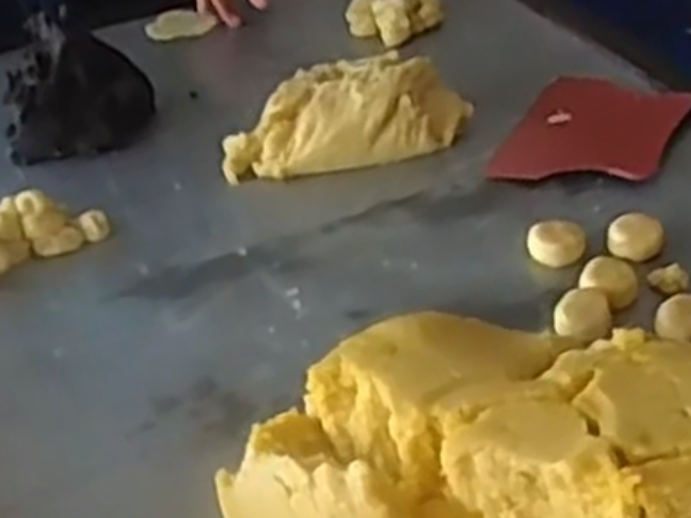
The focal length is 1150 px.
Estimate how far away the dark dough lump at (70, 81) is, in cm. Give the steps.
Opposite edges: (3, 96), (155, 96)
Physical size: about 12.9 cm
Size in the image = 155 - 3 = 152 px
Distance from the camera = focal length * physical size / size in the image = 1150 * 12.9 / 152 = 97.6 cm
